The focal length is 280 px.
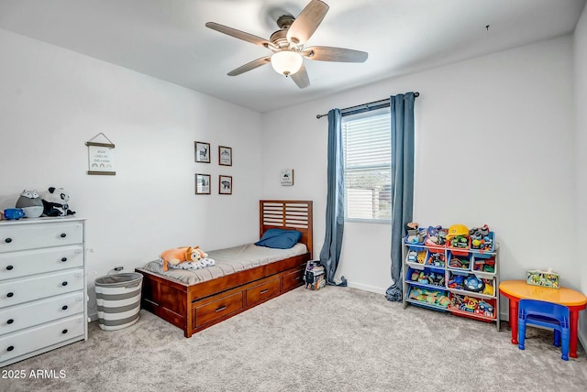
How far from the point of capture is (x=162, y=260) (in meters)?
2.98

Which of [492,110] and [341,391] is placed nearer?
[341,391]

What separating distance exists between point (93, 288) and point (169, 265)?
0.77 meters

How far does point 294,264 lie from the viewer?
12.5 ft

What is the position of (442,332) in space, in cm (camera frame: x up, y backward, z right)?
(-121, -250, 132)

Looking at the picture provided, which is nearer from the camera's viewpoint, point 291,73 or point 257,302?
point 291,73

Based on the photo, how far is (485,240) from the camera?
266 centimetres

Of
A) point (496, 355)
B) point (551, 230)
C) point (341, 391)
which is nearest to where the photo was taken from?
point (341, 391)

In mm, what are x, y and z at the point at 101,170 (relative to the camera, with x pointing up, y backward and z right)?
(258, -2889, -1963)

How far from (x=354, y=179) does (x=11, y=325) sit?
3563 millimetres

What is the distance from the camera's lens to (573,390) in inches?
68.7

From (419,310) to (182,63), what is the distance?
11.8 ft

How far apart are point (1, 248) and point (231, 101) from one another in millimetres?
3005

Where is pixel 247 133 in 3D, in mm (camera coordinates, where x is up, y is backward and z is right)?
(1003, -4516, -740)

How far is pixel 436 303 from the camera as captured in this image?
9.45ft

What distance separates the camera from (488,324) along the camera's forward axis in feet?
8.66

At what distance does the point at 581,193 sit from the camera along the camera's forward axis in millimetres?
2252

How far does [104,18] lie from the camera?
2189mm

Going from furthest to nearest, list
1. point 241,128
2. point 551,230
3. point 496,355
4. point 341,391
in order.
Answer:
point 241,128
point 551,230
point 496,355
point 341,391

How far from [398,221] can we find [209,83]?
110 inches

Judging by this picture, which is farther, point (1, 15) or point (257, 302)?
point (257, 302)

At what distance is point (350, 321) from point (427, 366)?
33.4 inches

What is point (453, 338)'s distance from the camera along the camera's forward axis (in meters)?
2.40
